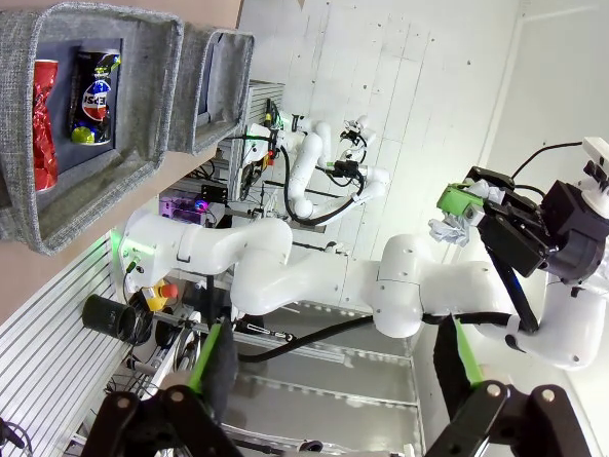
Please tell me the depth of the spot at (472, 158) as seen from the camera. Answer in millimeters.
I'd estimate 3376 mm.

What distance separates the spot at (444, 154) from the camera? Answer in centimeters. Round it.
I'd estimate 341 cm.

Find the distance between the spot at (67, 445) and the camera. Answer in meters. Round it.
0.63 m.

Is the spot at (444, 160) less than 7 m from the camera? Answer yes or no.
yes

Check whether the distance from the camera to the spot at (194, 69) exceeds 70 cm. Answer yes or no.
no

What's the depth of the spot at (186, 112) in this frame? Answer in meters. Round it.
Maybe 0.56 m.

